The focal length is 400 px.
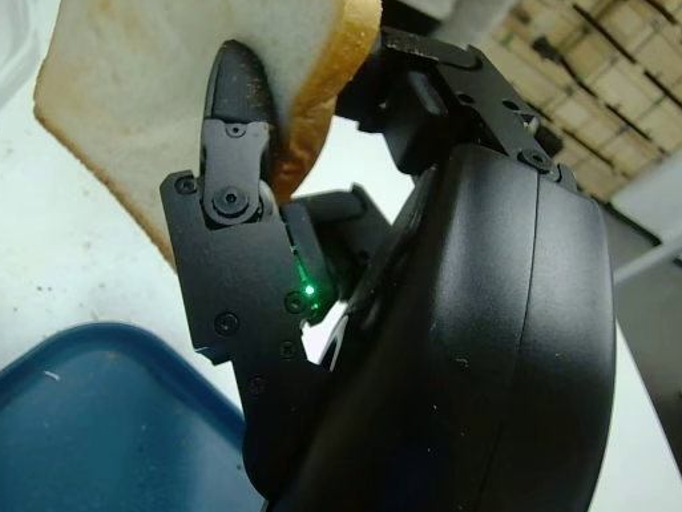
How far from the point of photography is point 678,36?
8.160ft

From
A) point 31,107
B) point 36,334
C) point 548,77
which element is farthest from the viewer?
point 548,77

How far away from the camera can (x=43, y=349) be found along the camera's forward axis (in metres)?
0.157

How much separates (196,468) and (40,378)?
0.073 m

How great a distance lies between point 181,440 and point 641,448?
0.420m

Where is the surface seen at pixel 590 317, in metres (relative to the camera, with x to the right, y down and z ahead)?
(0.040, 0.010, 0.066)

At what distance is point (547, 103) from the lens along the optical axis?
9.754 feet

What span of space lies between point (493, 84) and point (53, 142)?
22.5cm

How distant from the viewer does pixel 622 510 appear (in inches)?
12.75

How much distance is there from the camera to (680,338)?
8.945 ft

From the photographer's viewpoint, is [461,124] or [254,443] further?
[461,124]

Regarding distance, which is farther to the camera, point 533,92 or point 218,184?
point 533,92

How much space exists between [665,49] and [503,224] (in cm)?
349.7

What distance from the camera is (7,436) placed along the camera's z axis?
0.142 meters

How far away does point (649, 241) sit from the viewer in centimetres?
322.2

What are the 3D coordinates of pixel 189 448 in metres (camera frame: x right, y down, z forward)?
(-0.065, 0.083, 0.175)

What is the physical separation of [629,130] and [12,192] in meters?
3.610

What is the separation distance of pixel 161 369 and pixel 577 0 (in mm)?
3423

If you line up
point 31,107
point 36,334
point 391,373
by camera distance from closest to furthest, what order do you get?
1. point 391,373
2. point 36,334
3. point 31,107

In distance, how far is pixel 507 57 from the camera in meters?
2.891

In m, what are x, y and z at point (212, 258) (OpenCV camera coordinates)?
(-0.023, 0.000, 0.071)

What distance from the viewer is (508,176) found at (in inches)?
3.01

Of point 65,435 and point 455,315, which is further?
point 65,435
